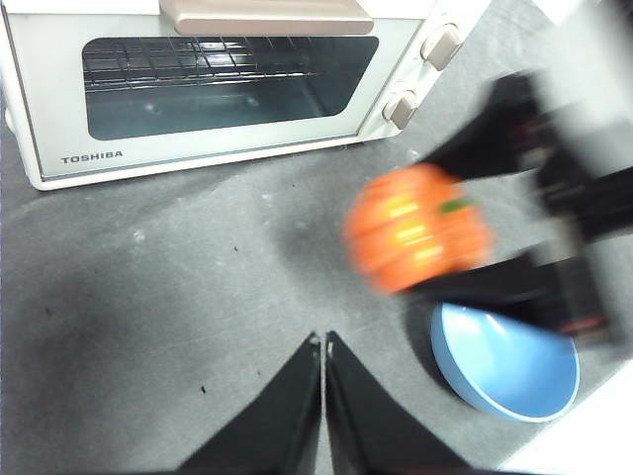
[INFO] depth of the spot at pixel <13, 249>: 0.328 m
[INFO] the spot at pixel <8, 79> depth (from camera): 0.247 m
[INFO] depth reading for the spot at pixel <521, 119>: 0.234 m
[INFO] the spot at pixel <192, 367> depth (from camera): 0.332 m
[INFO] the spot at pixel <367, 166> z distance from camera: 0.510 m
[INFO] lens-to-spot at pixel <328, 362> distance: 0.102 m
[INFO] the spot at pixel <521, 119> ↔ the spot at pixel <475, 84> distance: 0.501 m
